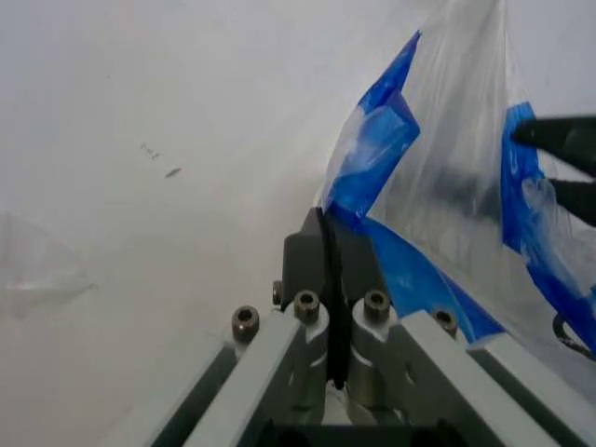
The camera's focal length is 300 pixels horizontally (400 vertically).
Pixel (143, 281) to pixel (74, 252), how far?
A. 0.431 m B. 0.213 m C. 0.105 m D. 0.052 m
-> D. 0.052 m
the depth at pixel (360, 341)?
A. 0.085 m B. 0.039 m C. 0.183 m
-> A. 0.085 m
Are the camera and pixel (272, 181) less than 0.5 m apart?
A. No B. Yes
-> B. Yes
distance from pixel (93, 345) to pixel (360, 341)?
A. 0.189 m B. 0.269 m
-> B. 0.269 m
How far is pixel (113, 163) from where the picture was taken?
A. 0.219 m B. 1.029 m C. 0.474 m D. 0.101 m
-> A. 0.219 m
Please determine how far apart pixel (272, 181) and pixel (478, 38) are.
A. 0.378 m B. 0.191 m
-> B. 0.191 m
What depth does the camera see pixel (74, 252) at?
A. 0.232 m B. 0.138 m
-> A. 0.232 m
